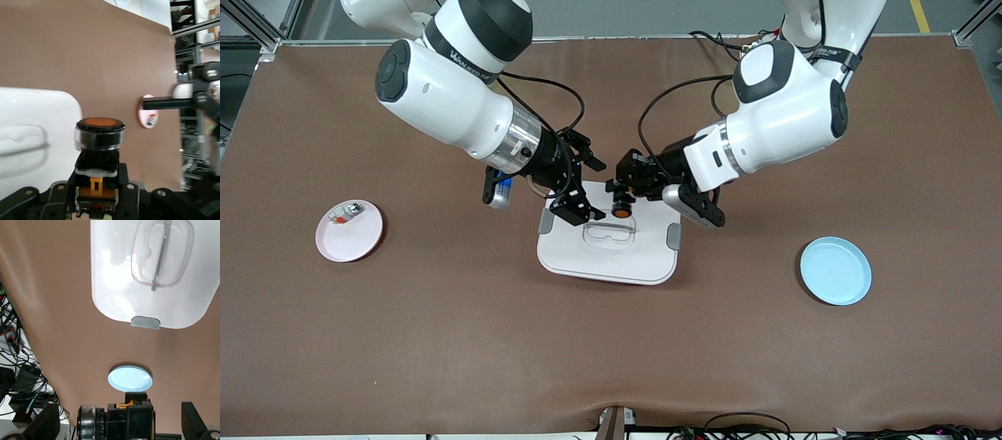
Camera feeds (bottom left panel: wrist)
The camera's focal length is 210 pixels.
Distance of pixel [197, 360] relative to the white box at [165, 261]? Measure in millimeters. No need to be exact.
approx. 506 millimeters
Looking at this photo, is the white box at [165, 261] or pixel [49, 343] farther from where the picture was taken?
pixel [49, 343]
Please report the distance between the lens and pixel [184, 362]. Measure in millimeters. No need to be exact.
approx. 752 millimeters
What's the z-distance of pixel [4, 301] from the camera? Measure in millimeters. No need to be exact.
approx. 698 millimeters
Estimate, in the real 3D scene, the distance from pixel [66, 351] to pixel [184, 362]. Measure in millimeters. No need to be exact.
approx. 448 millimeters
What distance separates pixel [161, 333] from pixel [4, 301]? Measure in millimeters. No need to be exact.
approx. 516 millimeters
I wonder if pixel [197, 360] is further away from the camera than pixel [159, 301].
yep
